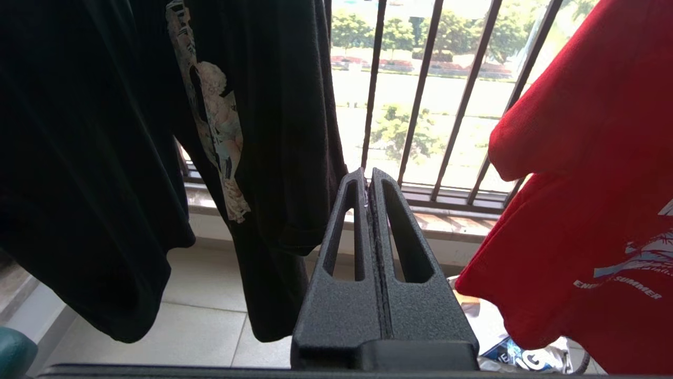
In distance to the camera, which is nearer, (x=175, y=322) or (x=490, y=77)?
(x=490, y=77)

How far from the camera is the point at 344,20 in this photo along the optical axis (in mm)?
888

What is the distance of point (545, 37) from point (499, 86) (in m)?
0.156

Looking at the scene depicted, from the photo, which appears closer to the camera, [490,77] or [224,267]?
[490,77]

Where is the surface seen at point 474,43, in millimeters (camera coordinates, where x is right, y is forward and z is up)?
(360, 886, 396)

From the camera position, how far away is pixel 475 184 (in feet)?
3.808

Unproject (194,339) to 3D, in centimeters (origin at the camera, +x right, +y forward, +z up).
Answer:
(-50.9, 120.9, -51.4)

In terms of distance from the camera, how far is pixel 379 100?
1029 mm

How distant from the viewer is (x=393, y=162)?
118.6cm

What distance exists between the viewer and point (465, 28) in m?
0.864

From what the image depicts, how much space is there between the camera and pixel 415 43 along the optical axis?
0.903 meters

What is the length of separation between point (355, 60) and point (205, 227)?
2.813 feet

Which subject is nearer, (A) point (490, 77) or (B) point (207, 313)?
(A) point (490, 77)

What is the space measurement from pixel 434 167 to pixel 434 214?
7.16 inches

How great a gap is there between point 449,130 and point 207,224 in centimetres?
94.9

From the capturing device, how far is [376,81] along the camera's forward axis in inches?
38.43

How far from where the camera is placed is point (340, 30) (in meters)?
0.908

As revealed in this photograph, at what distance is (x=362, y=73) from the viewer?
980mm

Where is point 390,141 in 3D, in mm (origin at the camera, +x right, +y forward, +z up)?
(176, 1128, 179)

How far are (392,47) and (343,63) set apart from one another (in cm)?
14.4

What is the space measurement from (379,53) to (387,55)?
24mm
